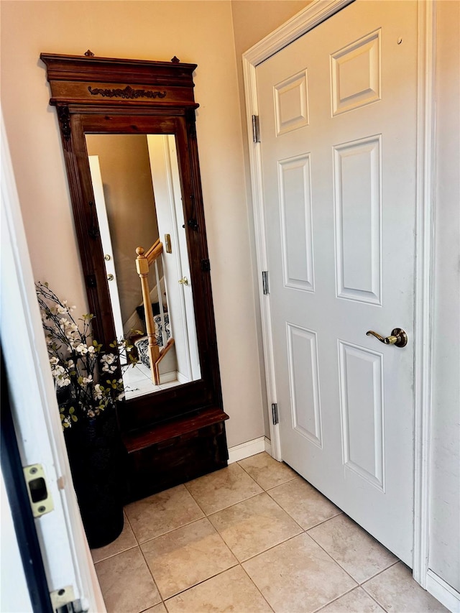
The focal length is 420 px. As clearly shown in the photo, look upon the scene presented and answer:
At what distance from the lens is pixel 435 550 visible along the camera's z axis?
4.76ft

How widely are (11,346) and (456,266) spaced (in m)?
1.20

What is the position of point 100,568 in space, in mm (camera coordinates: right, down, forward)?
(-535, 1081, 1742)

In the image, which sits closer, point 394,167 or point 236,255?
point 394,167

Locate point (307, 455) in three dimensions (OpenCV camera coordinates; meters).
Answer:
(0.39, 0.74, 2.11)

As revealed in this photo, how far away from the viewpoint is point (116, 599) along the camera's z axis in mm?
1598

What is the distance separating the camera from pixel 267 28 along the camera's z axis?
1.83 meters

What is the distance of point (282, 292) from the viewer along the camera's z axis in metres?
2.08

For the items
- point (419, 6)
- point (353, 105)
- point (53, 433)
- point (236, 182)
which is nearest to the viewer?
point (53, 433)

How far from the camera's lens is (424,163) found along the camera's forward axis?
127cm

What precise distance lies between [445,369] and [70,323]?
1442 mm

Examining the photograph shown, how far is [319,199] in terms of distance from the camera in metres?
1.72

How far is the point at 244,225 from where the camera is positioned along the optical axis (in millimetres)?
2234

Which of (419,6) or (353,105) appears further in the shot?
(353,105)

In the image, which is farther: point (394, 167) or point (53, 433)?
point (394, 167)

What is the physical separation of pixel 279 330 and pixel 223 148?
96cm

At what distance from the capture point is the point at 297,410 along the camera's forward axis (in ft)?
7.02

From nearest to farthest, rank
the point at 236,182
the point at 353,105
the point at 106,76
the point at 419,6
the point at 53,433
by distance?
the point at 53,433
the point at 419,6
the point at 353,105
the point at 106,76
the point at 236,182

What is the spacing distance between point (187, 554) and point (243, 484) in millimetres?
509

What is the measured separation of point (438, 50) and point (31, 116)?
1.49 meters

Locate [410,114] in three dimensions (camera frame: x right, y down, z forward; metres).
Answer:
(0.55, -0.59, 1.29)

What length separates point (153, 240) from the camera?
203 centimetres

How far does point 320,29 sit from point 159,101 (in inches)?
30.0
